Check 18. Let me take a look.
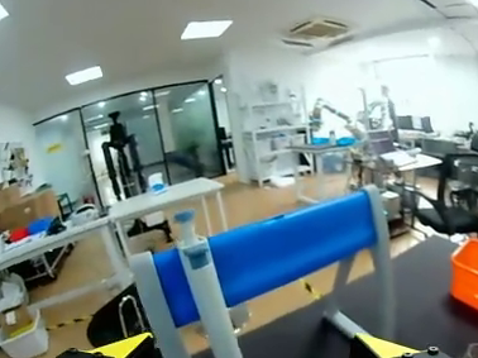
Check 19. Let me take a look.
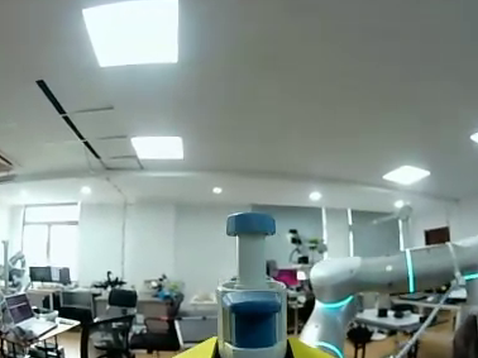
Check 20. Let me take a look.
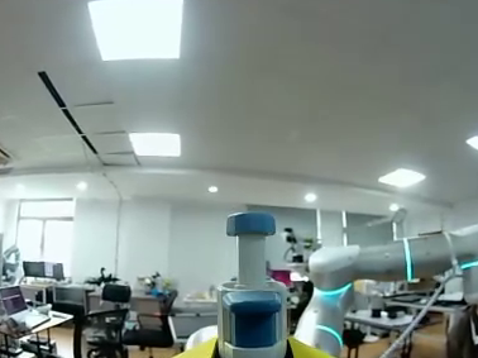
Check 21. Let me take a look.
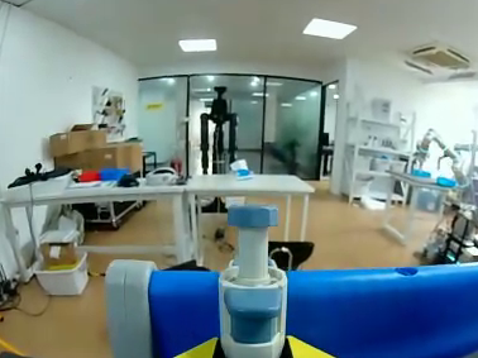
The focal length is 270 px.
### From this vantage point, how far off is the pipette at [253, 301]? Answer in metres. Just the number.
0.09

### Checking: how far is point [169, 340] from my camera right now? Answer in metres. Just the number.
0.10

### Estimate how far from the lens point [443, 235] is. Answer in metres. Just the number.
2.32

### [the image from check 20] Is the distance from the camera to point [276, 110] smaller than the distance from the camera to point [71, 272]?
yep

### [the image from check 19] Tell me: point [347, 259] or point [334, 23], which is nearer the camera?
point [347, 259]

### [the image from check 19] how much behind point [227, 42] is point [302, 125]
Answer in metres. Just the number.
1.11

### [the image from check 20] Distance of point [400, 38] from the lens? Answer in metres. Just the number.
1.43

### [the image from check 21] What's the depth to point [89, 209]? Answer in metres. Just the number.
2.73

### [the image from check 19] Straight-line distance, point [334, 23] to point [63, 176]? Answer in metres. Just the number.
3.93

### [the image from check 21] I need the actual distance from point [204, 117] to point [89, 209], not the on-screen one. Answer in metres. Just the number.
1.66

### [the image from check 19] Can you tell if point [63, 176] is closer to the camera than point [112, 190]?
yep

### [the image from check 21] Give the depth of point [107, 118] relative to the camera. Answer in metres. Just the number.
4.03

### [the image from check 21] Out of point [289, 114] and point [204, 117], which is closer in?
point [204, 117]

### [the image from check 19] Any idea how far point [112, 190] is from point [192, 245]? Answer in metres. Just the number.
1.87

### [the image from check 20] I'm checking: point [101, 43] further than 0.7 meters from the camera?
yep

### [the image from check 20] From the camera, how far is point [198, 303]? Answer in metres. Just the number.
3.28

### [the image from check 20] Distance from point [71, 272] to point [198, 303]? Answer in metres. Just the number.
3.04

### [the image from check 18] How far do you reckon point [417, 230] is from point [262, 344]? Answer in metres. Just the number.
2.56

